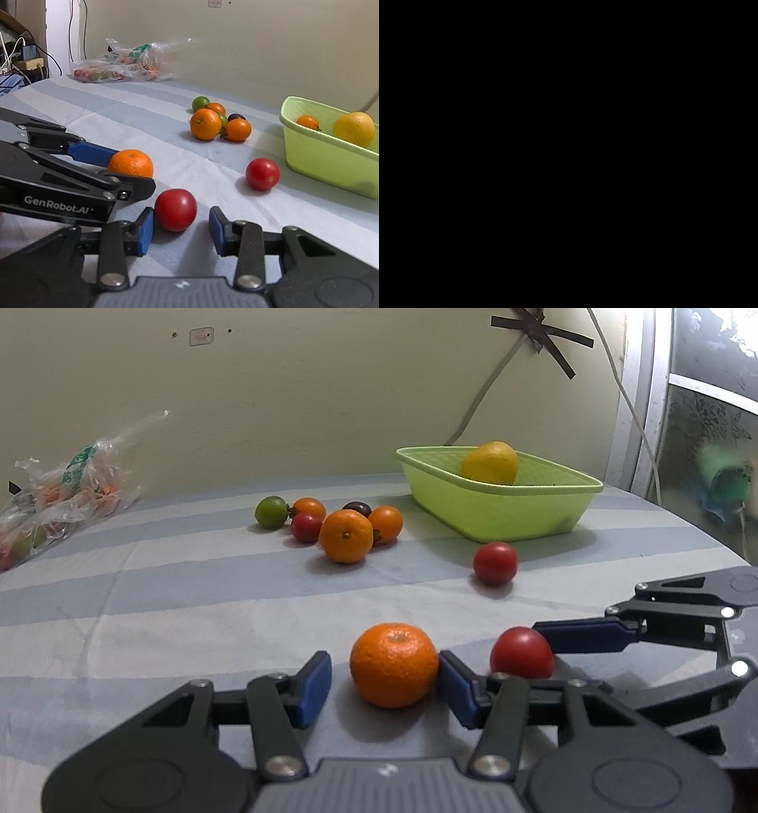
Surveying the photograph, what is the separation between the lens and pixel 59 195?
95 mm

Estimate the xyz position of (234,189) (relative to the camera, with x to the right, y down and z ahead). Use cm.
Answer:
(4.0, 3.2, 20.0)

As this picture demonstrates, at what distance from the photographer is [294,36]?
0.393 metres

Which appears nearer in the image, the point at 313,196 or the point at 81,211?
the point at 81,211

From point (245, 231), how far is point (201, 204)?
0.094 m

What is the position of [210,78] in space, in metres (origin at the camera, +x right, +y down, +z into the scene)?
(0.052, -0.184, 0.542)

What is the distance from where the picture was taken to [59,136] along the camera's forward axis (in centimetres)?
16.8

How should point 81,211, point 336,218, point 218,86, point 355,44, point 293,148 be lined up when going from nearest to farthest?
point 81,211, point 336,218, point 293,148, point 355,44, point 218,86

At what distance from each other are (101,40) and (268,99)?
590 millimetres

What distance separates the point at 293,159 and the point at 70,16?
2.871 ft

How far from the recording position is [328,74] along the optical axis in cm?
38.5

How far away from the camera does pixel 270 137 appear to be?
30.6 cm

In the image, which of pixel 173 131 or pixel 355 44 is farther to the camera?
pixel 355 44

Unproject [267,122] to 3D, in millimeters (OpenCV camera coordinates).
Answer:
(130, -54, 369)

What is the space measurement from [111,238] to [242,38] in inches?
19.61

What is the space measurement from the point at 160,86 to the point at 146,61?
10.2cm

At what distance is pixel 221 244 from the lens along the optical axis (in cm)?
9.5

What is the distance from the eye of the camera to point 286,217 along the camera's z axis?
0.171 m

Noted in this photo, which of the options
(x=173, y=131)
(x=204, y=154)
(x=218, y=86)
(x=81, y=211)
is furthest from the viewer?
(x=218, y=86)

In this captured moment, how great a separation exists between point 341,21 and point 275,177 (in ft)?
1.253

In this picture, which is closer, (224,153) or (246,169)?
(246,169)

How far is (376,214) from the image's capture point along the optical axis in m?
0.169

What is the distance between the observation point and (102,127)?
298mm
